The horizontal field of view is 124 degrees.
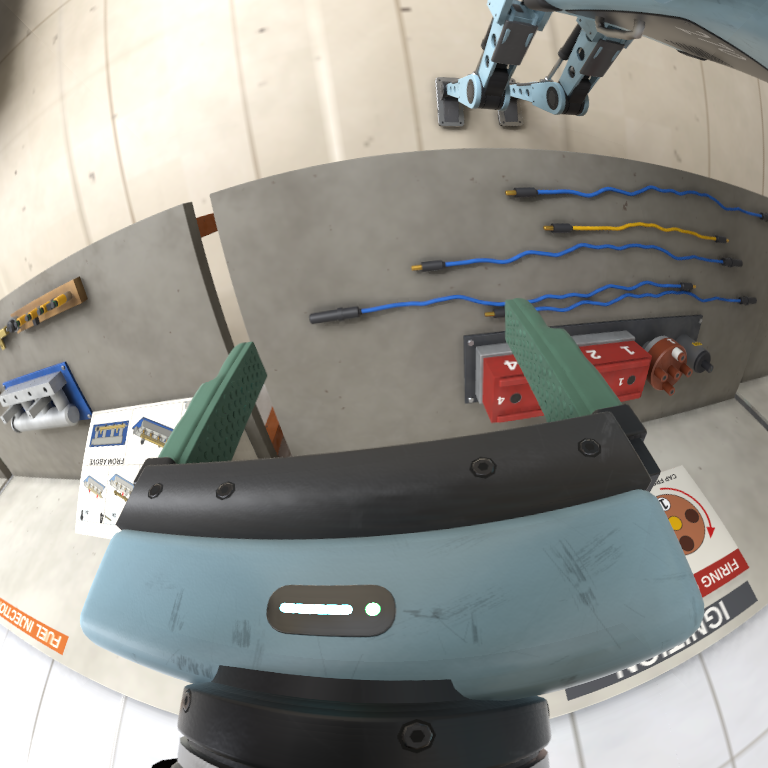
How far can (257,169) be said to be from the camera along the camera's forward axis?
1081 millimetres

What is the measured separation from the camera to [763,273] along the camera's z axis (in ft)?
1.644

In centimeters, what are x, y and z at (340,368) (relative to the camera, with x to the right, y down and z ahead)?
(-7.8, -2.8, 63.2)

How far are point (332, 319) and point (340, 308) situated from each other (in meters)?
0.022

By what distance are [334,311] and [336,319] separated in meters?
0.013

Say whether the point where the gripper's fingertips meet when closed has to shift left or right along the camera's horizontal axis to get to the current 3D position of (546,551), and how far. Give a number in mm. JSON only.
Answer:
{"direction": "right", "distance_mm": 26}

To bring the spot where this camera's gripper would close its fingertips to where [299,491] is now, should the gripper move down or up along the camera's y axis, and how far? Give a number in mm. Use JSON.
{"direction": "down", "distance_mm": 40}

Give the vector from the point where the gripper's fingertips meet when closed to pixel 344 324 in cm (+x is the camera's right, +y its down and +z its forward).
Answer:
(-6.4, -8.0, 43.5)

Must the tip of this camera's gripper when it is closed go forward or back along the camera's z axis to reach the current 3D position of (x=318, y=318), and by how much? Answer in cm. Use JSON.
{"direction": "forward", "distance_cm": 40.6}

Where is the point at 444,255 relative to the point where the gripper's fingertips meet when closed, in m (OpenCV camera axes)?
(0.098, -0.183, 0.375)

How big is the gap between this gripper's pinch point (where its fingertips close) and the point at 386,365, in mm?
481

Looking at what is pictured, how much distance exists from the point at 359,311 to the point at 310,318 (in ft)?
0.264

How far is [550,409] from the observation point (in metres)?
0.101

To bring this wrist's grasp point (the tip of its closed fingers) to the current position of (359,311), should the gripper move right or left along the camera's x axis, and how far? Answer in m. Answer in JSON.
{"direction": "left", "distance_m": 0.037}

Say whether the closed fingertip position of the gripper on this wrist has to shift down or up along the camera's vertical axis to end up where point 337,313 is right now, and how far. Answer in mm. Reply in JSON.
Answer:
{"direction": "up", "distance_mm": 93}

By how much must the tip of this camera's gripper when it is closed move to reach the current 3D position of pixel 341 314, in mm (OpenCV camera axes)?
(-65, -91, 402)

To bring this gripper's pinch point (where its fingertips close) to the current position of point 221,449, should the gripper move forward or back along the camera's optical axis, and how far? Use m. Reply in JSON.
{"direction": "back", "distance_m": 0.038}

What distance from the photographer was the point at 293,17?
29.45 inches

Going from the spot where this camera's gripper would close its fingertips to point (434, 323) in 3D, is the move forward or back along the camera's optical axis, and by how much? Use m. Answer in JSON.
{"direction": "forward", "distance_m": 0.438}

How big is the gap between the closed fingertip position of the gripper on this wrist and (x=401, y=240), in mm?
414
